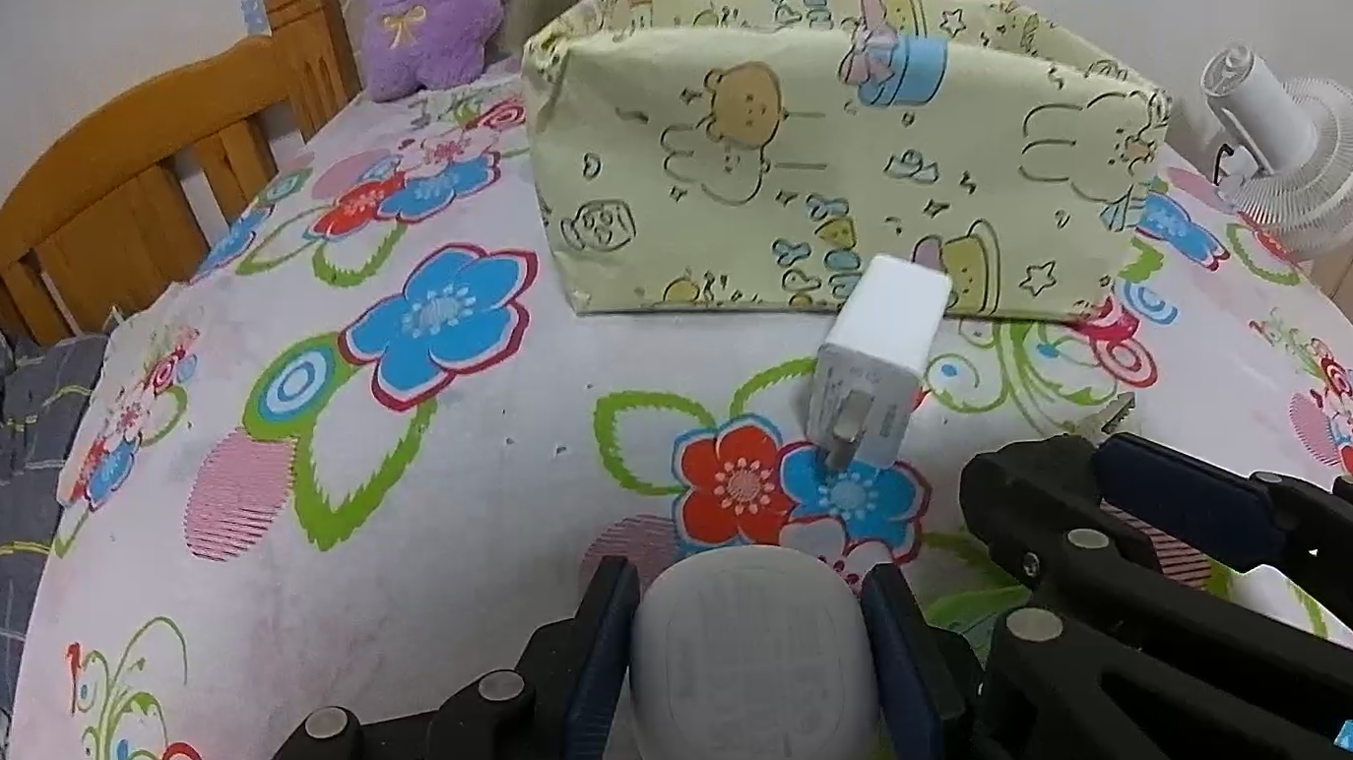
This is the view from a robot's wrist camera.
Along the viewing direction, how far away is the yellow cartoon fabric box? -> 6 in
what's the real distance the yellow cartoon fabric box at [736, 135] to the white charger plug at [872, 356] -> 3 in
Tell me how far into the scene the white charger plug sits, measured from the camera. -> 6 in
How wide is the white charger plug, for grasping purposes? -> 1 in
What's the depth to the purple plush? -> 15 in
